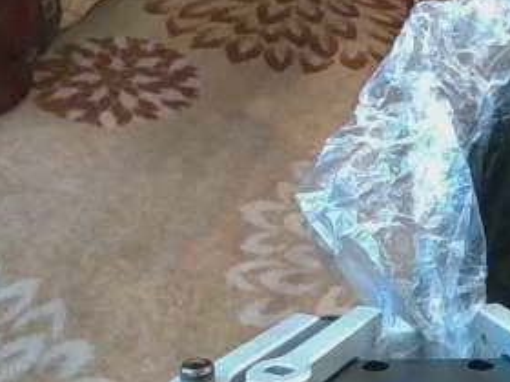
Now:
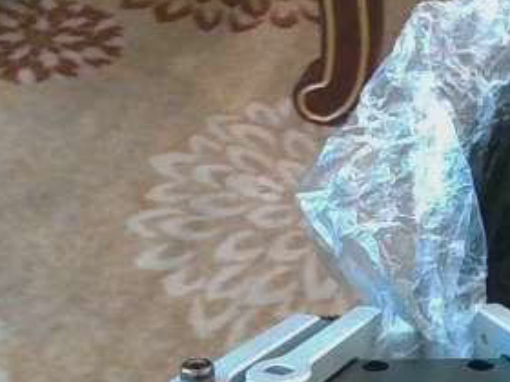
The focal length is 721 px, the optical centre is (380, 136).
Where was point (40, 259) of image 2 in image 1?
[144, 314]
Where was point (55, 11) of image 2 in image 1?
[128, 51]
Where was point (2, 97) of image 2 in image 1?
[87, 140]
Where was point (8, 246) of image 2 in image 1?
[110, 300]
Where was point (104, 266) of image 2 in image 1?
[209, 322]
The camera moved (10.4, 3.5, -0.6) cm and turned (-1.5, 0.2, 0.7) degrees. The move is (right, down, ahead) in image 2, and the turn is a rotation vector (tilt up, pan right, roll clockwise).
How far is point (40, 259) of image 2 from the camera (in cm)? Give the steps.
Match in image 1: (144, 314)
Lens distortion: small
Without the rotation = (144, 314) rotated by (1.5, -0.2, -0.7) degrees = (145, 297)
Disparity in x = 145 - 40 = 105 px
Pixels from centre = 145 - 380 = -235 px
Depth = (focal length · move right - pixels from centre · move ahead) / disparity = (721 · 10.4 - (-235) · (-0.6)) / 105 = (7498.4 - 141) / 105 = 7357.4 / 105 = 70.1 cm
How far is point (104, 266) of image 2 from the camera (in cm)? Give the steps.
Match in image 1: (209, 322)
Lens distortion: small
Without the rotation = (209, 322) rotated by (1.5, -0.2, -0.7) degrees = (210, 304)
Disparity in x = 210 - 104 = 106 px
Pixels from centre = 210 - 380 = -170 px
Depth = (focal length · move right - pixels from centre · move ahead) / disparity = (721 · 10.4 - (-170) · (-0.6)) / 106 = (7498.4 - 102) / 106 = 7396.4 / 106 = 69.8 cm
